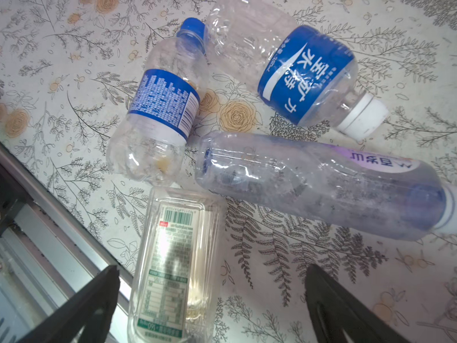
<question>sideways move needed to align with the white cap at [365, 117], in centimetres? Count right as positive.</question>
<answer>11.1</answer>
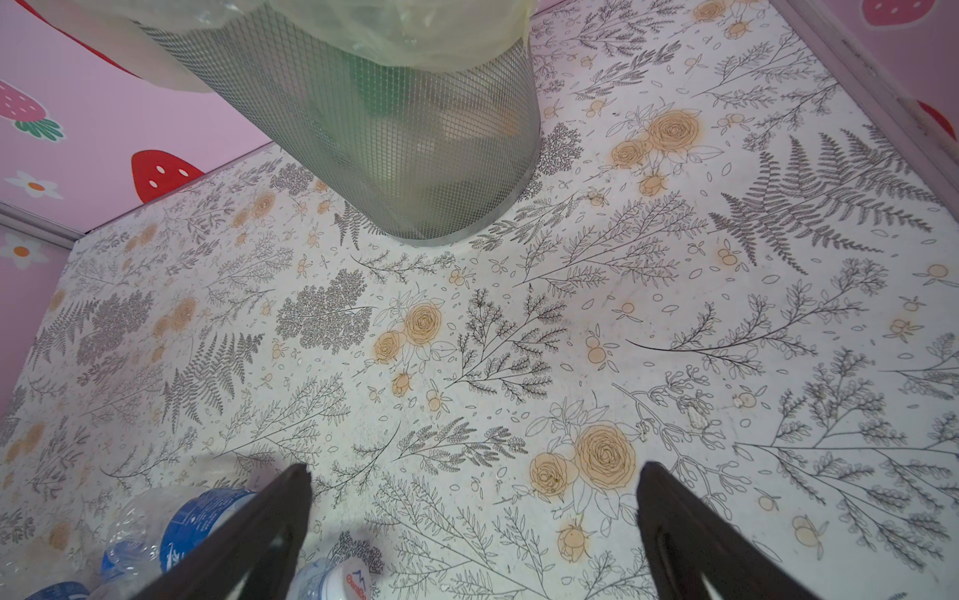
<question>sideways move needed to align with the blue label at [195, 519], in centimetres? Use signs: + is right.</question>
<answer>-21.9</answer>
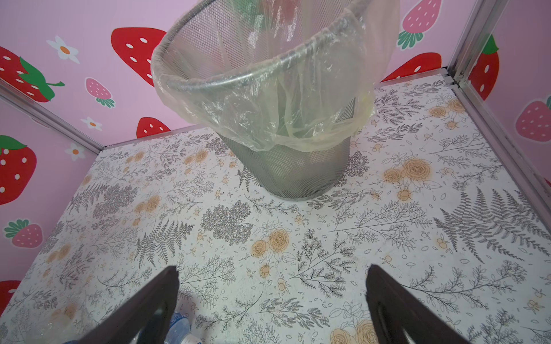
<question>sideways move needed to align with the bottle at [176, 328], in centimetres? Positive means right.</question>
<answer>-15.0</answer>
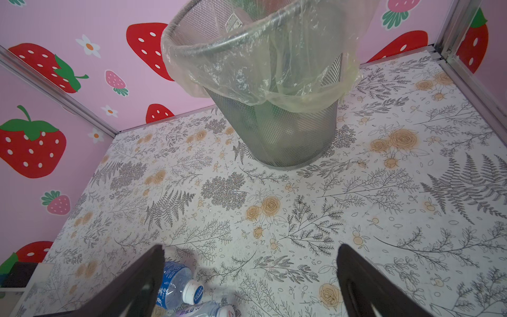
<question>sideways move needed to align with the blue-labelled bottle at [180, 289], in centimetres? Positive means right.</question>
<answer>-12.3</answer>
